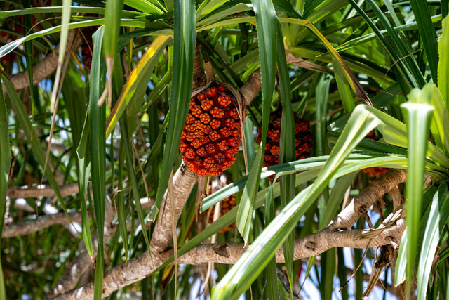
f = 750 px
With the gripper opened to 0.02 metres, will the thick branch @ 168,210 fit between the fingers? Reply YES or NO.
NO

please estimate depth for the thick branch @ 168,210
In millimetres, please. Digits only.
1836

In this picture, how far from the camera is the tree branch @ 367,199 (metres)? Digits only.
1.706

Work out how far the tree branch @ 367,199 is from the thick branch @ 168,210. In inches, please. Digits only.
18.9

